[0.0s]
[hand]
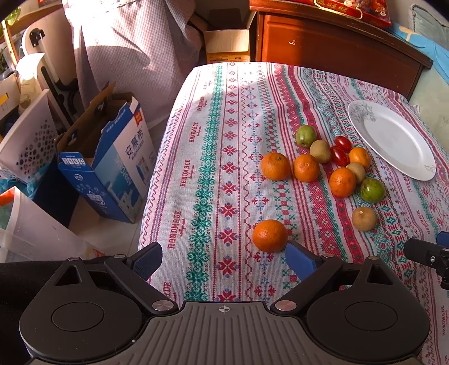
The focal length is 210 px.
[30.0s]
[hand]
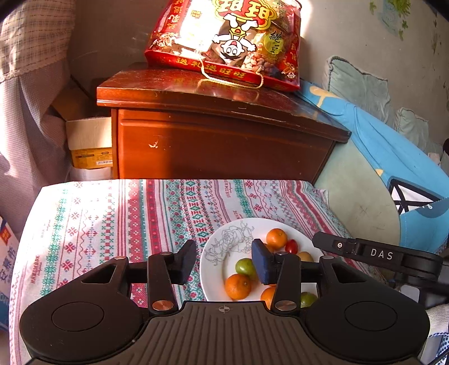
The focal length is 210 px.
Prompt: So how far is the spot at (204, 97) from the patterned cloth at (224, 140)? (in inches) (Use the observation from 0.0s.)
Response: 4.5

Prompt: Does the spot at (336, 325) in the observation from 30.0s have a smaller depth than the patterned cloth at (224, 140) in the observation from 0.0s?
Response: Yes.

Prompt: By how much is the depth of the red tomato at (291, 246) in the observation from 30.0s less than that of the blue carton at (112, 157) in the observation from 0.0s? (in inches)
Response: 4.4

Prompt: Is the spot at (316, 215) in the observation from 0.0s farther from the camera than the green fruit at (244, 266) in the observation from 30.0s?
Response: No.

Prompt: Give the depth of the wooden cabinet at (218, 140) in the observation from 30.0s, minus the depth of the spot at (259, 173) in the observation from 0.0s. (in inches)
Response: 4.6

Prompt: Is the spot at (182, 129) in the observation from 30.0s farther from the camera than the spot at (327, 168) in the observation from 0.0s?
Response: Yes.

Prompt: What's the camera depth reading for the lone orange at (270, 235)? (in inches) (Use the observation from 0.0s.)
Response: 6.4

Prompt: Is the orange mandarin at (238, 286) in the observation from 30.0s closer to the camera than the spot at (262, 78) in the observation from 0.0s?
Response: Yes.

